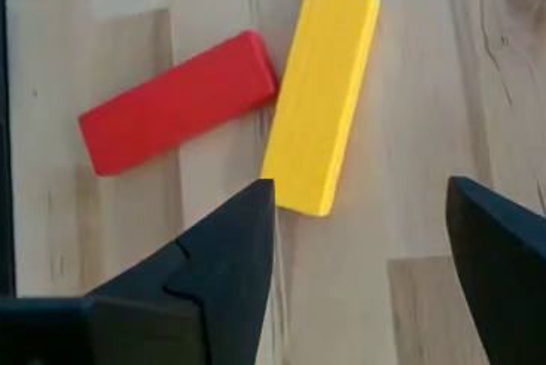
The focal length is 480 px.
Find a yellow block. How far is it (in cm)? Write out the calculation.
Pixel: (319, 91)
Edges: (280, 88), (355, 106)
Span in the image = √((355 - 280)² + (106 - 88)²) = 77 px
True span ≈ 3.1 cm
Distance from the camera = focal length · true span / span in the image = 480 · 3.1 / 77 = 19.3 cm
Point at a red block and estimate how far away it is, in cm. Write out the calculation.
Pixel: (219, 85)
Edges: (162, 73), (193, 135)
Span in the image = √((193 - 162)² + (135 - 73)²) = 69 px
True span ≈ 3.1 cm
Distance from the camera = focal length · true span / span in the image = 480 · 3.1 / 69 = 21.6 cm
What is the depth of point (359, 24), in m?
0.190
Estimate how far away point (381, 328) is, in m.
0.194
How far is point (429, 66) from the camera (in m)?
0.197
